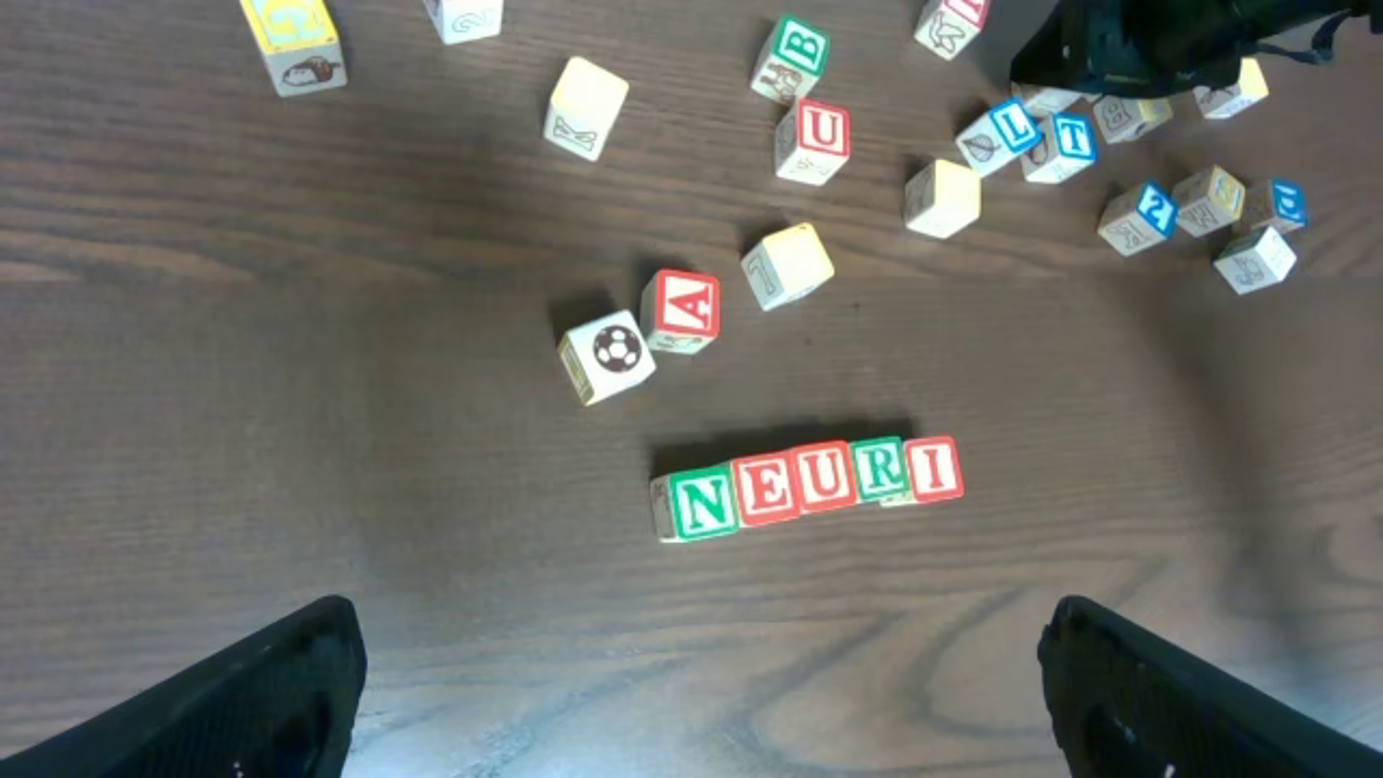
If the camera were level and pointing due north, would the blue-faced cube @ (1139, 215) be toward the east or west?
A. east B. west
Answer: A
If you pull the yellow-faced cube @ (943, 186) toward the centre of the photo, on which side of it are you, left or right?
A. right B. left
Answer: B
